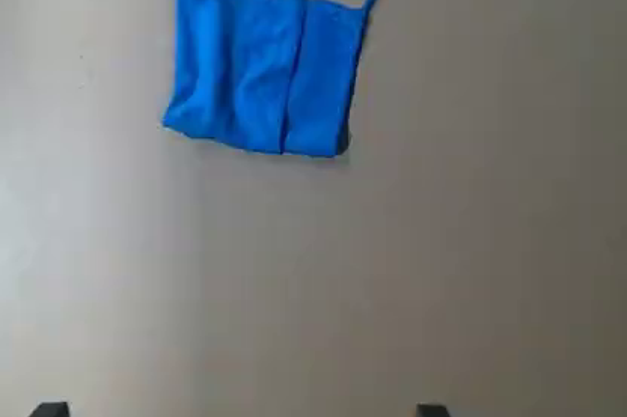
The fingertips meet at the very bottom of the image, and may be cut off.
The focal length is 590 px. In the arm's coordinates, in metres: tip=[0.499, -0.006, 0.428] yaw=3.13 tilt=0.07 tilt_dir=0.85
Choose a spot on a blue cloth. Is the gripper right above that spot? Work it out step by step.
Blue cloth: pixel (269, 56)
Spot straight below the gripper: (292, 187)
Offset right in the image ≈ -0.021 m
Offset up in the image ≈ 0.125 m
Image right, in the arm's axes = (cos(yaw), sin(yaw)) = (cos(3.13), sin(3.13)) = (-1.000, 0.012)
Image up, in the arm's axes = (-sin(yaw), cos(yaw)) = (-0.012, -1.000)
Move = offset right × image right + offset up × image up = -0.021 × (-1.000, 0.012) + 0.125 × (-0.012, -1.000) = (0.019, -0.125) m
New position = tip + move = (0.499, -0.006) + (0.019, -0.125) = (0.518, -0.131) m
Length of the move = √(0.019² + (-0.125)²) = 0.126 m
Lined up (within 0.02 m)? 0.126 ≥ 0.02, so no
